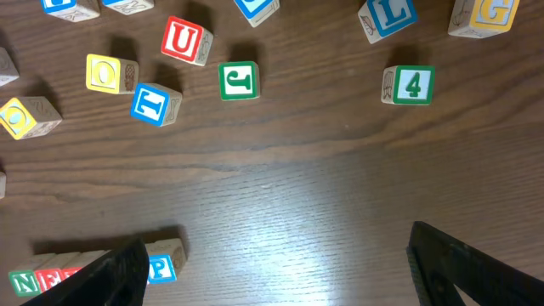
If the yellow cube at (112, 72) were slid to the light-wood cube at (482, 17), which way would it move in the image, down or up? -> up
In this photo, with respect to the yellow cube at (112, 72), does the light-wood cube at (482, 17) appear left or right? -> right
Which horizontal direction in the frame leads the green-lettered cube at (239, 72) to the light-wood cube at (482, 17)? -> right
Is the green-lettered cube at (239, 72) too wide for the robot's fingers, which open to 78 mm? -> No
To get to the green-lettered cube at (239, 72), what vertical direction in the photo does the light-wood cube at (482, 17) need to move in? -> down
